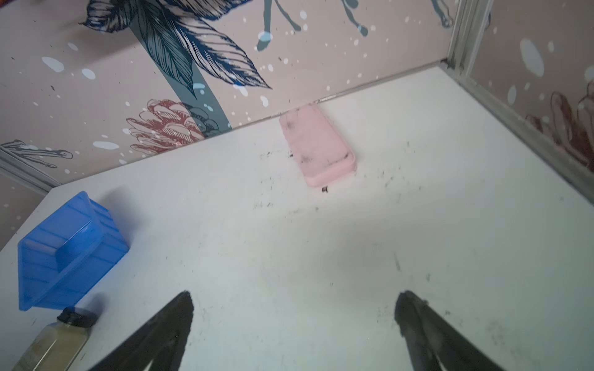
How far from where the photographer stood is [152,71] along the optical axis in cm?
47.6

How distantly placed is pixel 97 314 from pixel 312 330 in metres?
0.350

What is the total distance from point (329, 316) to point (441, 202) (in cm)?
20.2

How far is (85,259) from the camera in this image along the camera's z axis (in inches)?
13.34

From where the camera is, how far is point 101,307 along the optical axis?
1.101 feet

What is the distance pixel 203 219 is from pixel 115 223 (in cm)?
23.0

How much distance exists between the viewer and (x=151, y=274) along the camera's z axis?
13.63 inches

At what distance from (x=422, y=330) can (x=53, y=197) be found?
2.991ft

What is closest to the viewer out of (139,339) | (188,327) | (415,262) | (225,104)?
(139,339)

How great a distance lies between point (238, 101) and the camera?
0.534 meters

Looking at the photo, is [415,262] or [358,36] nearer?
[415,262]

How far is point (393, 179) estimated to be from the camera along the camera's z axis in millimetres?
322

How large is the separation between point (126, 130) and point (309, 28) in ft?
1.766

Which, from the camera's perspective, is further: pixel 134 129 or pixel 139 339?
pixel 134 129

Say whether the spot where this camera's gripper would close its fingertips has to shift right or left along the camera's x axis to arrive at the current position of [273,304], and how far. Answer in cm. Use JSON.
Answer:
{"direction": "left", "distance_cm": 2.8}

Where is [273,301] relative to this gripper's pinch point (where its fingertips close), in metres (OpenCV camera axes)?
(-0.028, 0.093, 0.173)

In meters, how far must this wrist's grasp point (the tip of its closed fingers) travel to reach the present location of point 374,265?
0.197

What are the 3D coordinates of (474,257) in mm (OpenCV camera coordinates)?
(201, 80, 234)

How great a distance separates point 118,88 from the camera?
494 mm

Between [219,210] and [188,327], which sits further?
[219,210]

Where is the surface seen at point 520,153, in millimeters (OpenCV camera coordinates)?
(311, -37, 288)

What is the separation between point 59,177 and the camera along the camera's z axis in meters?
0.663

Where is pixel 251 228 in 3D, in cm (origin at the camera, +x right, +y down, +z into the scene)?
(-7.4, 7.1, 34.4)

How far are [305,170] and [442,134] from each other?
9.21 inches

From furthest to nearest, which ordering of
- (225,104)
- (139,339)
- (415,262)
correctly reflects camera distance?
(225,104) → (415,262) → (139,339)

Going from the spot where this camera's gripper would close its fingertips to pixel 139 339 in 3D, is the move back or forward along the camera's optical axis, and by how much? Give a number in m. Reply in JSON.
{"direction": "back", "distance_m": 0.028}

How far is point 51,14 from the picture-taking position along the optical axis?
39.3 centimetres
